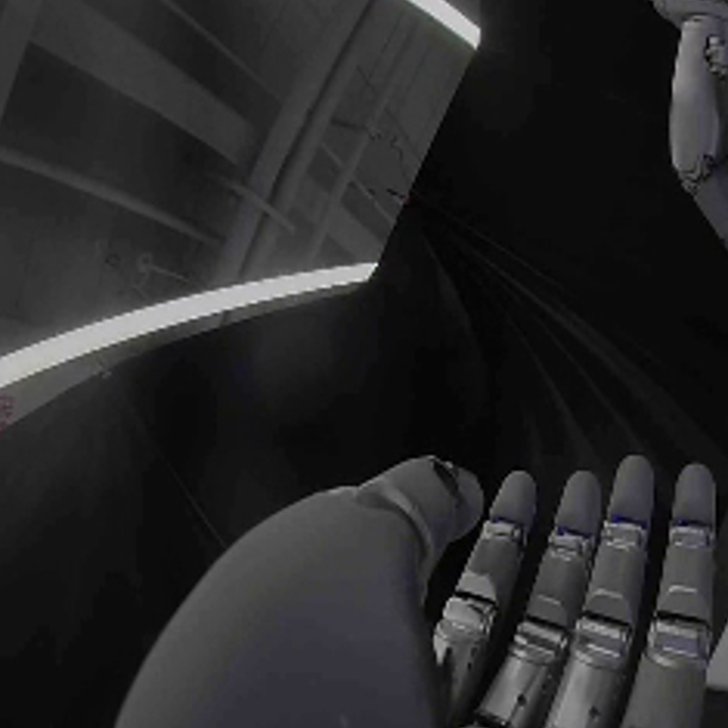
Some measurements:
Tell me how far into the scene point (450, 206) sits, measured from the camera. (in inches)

66.4in.

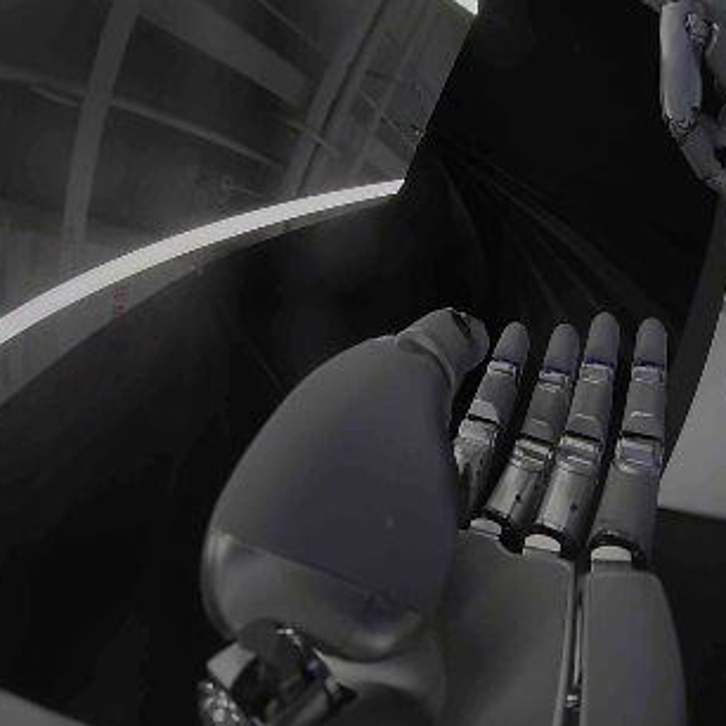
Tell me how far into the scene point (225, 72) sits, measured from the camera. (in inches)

70.1in.

